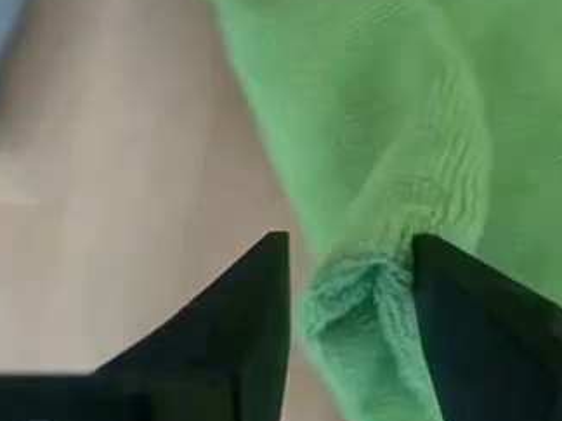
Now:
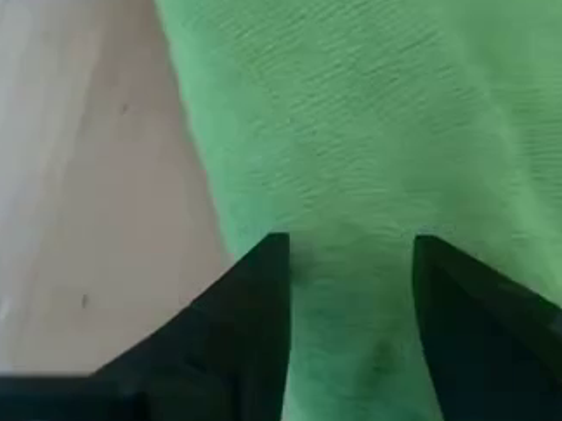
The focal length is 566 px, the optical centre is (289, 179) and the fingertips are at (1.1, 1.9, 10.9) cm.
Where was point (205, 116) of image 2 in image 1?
[281, 142]
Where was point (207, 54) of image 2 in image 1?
[274, 95]
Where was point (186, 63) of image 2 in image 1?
[261, 106]
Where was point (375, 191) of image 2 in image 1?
[391, 197]
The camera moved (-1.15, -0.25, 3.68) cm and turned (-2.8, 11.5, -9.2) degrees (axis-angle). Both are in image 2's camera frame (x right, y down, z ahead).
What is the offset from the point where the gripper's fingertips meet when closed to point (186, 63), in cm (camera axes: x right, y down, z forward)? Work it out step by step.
Match in image 1: (261, 106)
Lens distortion: too large to triangulate
Estimated depth ≈ 12.5 cm
Right of the camera = (x - centre x) · depth / focal length = (186 - 289) · 12.5 / 566 = -2.3 cm
Down from the camera = (y - centre y) · depth / focal length = (63 - 179) · 12.5 / 566 = -2.6 cm
From the fingertips = (right, down, depth) - fingertips = (-2.3, -2.6, 12.5) - (1.1, 1.9, 10.9) = (-3.4, -4.5, 1.6) cm
Would closing now pinch that exact spot? no
